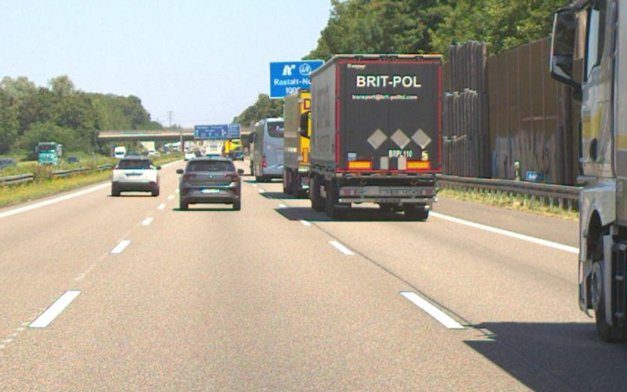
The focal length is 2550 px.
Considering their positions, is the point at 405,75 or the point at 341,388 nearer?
the point at 341,388

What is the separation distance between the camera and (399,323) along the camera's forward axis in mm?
22589

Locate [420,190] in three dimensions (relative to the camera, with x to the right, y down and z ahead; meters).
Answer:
(2.52, -0.12, 60.35)

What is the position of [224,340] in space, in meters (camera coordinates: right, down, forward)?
(-0.71, 1.14, 20.34)

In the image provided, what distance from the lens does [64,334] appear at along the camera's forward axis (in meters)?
21.0

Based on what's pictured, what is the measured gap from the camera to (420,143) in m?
60.1

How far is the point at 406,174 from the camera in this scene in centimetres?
6255

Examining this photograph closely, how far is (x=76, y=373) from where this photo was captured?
17.4m

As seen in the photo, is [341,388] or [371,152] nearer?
[341,388]

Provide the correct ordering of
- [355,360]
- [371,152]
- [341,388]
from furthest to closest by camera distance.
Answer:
[371,152] → [355,360] → [341,388]

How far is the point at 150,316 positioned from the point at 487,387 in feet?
24.4

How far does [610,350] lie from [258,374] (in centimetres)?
351

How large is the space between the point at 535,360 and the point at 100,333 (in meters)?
4.13

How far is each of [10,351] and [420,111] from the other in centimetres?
4140

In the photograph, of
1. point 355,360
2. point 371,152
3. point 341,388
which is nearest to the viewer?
point 341,388

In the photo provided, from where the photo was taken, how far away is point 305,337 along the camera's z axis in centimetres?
2084

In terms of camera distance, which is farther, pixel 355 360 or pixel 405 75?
pixel 405 75

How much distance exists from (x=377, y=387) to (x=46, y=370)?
2490mm

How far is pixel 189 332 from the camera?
21.3 meters

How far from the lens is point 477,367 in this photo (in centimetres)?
1823

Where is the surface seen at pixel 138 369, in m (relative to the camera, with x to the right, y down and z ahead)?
(-1.21, 1.20, 17.69)

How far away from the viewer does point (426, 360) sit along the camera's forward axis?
61.4 ft

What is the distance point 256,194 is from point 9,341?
51.8 meters
